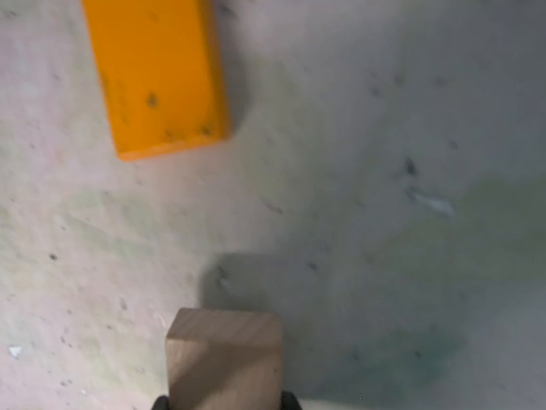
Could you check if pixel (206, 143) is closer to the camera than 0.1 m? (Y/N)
Y

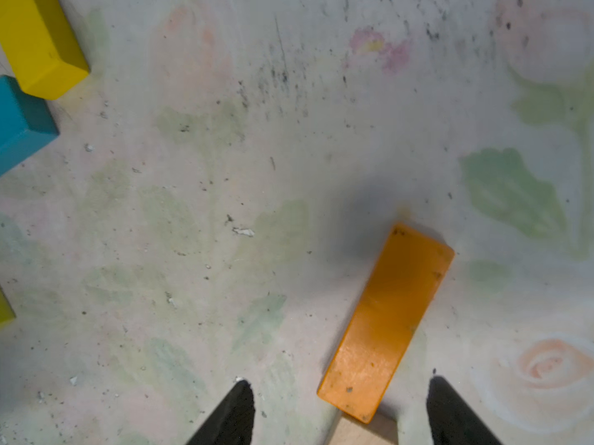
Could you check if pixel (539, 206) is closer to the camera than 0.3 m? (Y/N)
Y

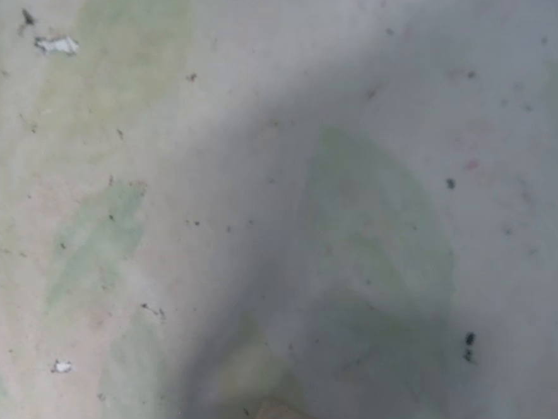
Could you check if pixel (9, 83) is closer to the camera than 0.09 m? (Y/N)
N

